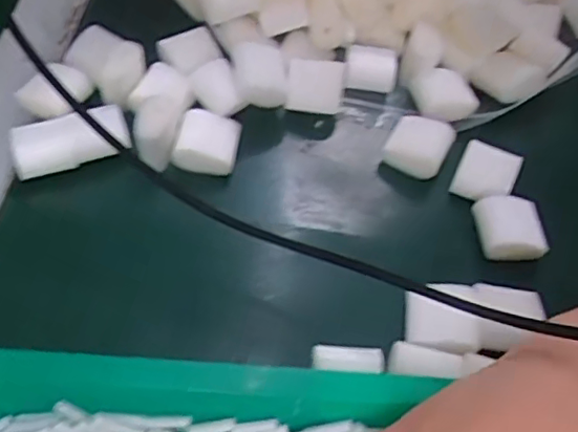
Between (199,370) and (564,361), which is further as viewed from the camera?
(199,370)

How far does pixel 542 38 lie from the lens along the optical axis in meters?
0.431

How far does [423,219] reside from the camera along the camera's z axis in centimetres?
38.6

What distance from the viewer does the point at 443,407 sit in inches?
10.33

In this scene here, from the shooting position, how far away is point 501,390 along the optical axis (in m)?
0.254

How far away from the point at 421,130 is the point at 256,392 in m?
0.205

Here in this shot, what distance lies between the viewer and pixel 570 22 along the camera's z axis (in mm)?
445

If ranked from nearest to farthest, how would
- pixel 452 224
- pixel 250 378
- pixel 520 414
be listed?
pixel 520 414 → pixel 250 378 → pixel 452 224

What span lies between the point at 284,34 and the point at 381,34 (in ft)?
0.238

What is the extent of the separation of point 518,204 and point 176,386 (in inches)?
8.79

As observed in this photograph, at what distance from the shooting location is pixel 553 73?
41.2 centimetres

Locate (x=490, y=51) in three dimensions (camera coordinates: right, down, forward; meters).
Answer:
(0.143, -0.116, 0.436)

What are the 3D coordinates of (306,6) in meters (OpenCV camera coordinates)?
(0.012, -0.145, 0.425)

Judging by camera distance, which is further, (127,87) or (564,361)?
(127,87)

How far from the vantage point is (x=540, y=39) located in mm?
430

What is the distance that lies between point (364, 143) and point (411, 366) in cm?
15.4

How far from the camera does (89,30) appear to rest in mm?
414

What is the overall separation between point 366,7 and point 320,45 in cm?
4.5

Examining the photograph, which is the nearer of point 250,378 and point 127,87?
point 250,378

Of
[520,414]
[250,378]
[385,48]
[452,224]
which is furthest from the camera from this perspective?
[385,48]

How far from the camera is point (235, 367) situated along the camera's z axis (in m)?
0.289

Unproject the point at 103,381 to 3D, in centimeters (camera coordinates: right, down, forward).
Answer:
(-8.8, 7.8, 29.1)

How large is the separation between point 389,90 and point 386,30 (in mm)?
50
